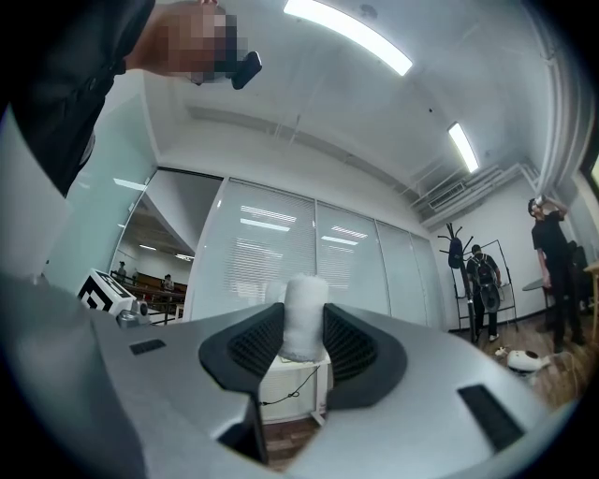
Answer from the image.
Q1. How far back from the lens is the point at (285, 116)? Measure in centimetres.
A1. 165.1 cm.

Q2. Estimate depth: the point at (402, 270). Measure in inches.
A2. 76.7 in.

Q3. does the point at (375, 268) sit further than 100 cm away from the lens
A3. Yes.

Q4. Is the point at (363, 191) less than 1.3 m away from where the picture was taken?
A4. No.

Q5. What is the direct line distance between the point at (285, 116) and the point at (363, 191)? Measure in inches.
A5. 69.0 in.

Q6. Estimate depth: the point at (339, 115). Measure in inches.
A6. 63.7 in.

